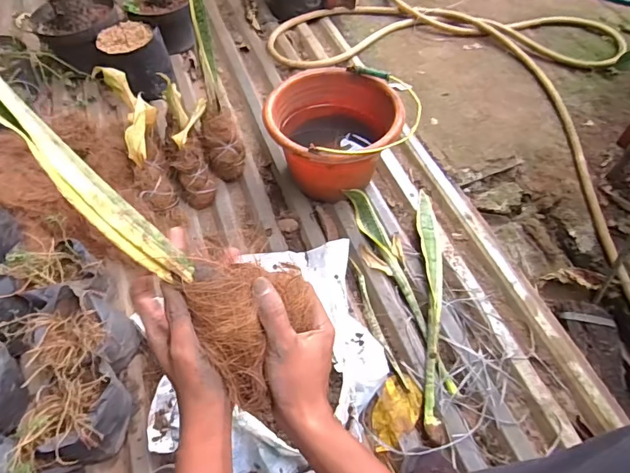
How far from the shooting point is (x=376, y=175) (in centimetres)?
106.5

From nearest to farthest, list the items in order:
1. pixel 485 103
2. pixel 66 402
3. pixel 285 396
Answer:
pixel 285 396 → pixel 66 402 → pixel 485 103

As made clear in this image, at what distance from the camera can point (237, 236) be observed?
972 millimetres

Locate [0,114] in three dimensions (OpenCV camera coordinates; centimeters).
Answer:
(-21.1, -8.2, 29.8)

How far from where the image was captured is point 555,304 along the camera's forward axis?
0.916 meters

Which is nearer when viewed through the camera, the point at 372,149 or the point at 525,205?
the point at 372,149

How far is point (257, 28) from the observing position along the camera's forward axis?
4.535 ft

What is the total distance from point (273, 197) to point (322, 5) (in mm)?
779

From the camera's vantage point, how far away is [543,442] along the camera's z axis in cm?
73.6

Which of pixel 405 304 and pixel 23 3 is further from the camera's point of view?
pixel 23 3

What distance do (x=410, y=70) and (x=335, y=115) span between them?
0.398 m

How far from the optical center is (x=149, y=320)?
405 millimetres

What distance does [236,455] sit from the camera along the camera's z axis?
687 millimetres

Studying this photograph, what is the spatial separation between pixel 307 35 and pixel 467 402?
1125mm

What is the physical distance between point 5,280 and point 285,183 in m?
0.573

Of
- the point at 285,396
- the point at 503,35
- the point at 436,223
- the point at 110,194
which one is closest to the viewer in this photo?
the point at 110,194

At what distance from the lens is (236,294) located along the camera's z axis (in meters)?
0.381

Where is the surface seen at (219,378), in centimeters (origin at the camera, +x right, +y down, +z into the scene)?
(-8.4, 12.4, 38.9)

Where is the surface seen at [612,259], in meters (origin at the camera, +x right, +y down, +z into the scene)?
(0.634, 0.049, 0.948)

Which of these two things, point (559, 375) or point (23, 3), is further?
point (23, 3)

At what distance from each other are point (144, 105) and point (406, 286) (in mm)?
640

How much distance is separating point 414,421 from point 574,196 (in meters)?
0.674

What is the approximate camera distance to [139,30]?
3.653ft
